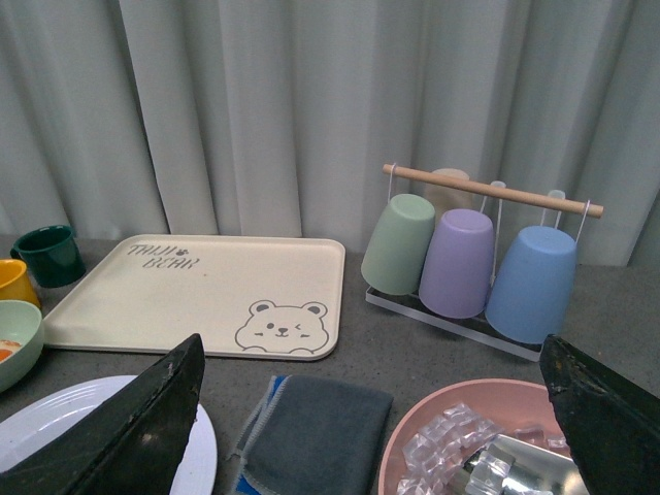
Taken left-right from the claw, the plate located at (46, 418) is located 10.8in to the left.
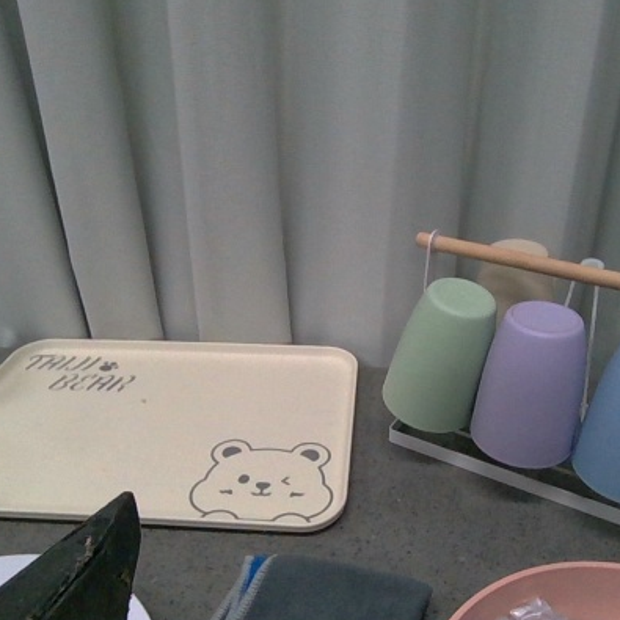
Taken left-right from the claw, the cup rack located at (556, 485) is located 6.7in to the right.
